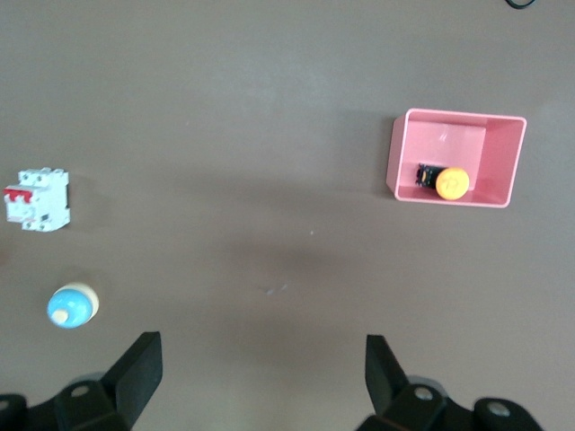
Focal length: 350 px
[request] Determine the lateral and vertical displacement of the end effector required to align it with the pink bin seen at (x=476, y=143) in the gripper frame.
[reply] The end effector points straight at the pink bin after shifting 27.0 centimetres right and 12.4 centimetres up.
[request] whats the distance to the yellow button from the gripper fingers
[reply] Measured from the fingertips, the yellow button is 33.1 centimetres away.
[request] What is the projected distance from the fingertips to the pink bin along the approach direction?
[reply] In the gripper's forward direction, the gap from the tips to the pink bin measures 32.4 centimetres.
